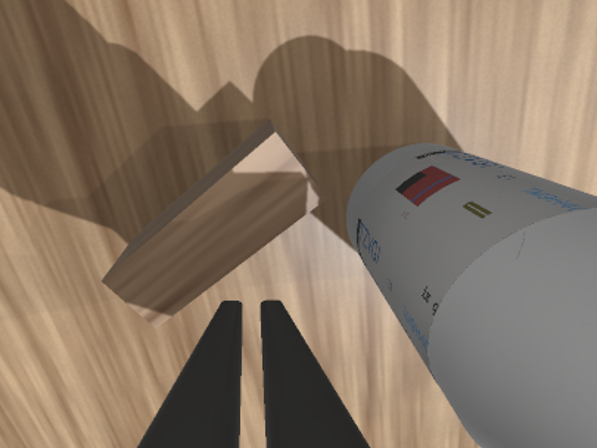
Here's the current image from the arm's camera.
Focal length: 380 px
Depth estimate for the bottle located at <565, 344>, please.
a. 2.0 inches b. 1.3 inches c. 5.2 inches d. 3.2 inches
a.

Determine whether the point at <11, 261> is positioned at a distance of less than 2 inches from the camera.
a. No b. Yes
a.

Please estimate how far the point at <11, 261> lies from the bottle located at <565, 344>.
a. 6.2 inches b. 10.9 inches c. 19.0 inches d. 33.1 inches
a.

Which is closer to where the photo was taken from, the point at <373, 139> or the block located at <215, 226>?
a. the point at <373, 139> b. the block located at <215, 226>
b.

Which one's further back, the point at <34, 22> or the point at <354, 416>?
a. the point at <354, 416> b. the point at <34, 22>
a.

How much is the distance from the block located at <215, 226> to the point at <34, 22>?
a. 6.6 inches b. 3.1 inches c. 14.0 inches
b.

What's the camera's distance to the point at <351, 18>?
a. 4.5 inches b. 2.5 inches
a.

